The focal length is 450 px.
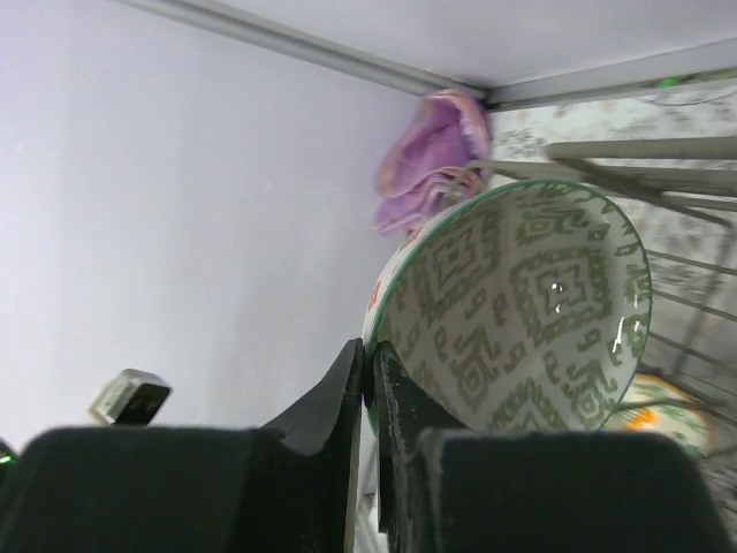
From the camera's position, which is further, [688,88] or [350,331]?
[350,331]

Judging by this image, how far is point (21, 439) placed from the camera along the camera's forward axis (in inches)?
25.98

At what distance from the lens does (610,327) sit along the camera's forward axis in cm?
19.1

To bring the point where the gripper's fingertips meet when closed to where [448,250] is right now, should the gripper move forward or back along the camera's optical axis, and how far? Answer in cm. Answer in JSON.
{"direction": "forward", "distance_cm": 2.3}

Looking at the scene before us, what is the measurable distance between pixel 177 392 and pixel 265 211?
317 mm

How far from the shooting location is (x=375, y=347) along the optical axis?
12.5cm

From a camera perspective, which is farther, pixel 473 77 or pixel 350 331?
pixel 350 331

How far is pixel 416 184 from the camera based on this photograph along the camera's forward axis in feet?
2.079

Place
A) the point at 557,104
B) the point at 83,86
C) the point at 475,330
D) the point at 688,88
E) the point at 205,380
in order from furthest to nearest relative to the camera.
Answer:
the point at 205,380
the point at 83,86
the point at 557,104
the point at 688,88
the point at 475,330

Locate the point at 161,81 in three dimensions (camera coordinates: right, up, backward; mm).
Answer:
(-273, 260, -578)

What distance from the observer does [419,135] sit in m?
0.651

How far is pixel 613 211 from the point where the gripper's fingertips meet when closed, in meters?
0.104

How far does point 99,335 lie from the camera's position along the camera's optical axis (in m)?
0.649

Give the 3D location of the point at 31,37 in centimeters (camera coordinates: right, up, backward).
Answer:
(-40.5, 29.0, -53.0)

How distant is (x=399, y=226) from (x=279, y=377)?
1.046 feet

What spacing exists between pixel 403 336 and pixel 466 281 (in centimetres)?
3.9

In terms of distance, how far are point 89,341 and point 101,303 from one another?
0.062 m

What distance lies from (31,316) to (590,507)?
2.505 ft

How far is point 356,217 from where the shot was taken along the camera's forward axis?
70.2 cm

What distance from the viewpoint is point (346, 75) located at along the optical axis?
25.11 inches

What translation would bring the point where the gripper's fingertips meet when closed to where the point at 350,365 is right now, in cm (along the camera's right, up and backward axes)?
(-0.5, -0.2, 4.1)

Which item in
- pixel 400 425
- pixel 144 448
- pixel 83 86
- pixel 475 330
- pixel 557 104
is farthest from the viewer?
pixel 83 86

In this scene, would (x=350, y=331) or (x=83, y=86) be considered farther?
(x=350, y=331)

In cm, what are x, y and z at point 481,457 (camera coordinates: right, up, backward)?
(0.8, -1.2, -3.2)

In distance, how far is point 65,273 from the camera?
2.009ft

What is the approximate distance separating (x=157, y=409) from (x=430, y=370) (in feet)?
0.950

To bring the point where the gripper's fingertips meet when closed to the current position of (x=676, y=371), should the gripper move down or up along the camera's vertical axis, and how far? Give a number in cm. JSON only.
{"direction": "down", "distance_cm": 4.7}
